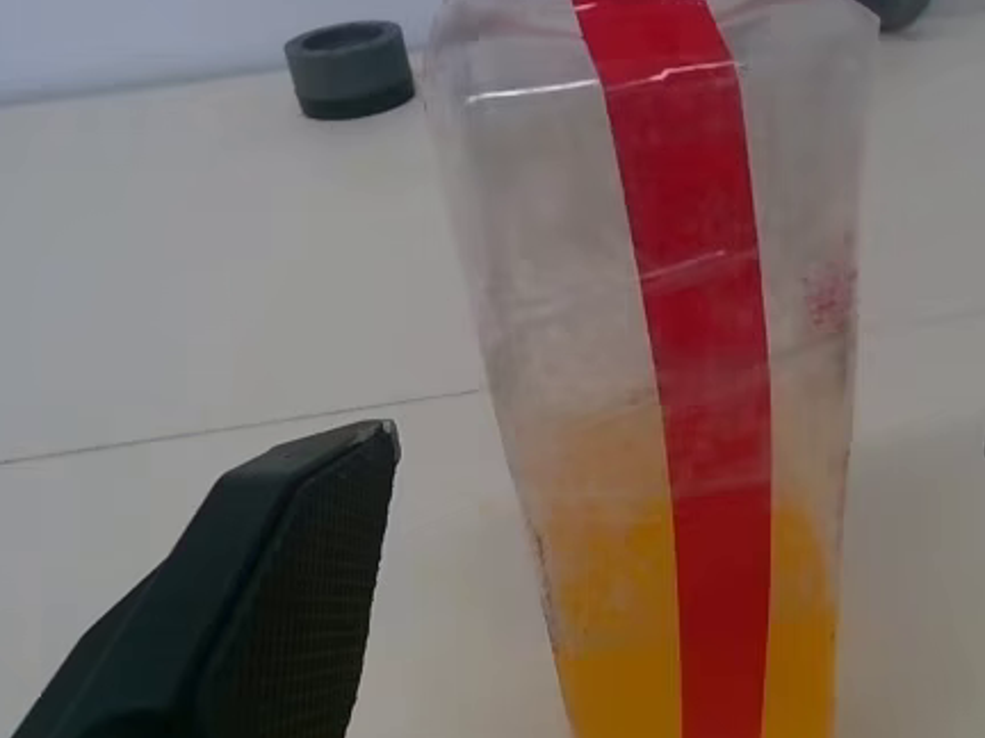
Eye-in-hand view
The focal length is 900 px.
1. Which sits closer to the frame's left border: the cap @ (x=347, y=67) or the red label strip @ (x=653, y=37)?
The cap.
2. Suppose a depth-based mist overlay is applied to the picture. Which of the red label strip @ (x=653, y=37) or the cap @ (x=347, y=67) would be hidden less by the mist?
The red label strip.
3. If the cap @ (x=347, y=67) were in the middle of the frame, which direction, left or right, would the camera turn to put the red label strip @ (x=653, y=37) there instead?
Right.
